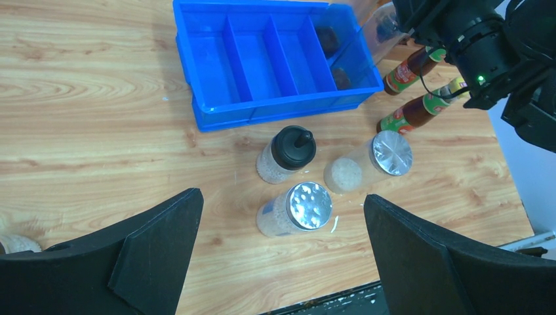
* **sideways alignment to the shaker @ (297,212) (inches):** right by 0.7
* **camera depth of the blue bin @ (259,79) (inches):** 21.3
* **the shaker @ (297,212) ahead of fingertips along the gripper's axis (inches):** 3.3
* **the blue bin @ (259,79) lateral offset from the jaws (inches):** left by 2.0
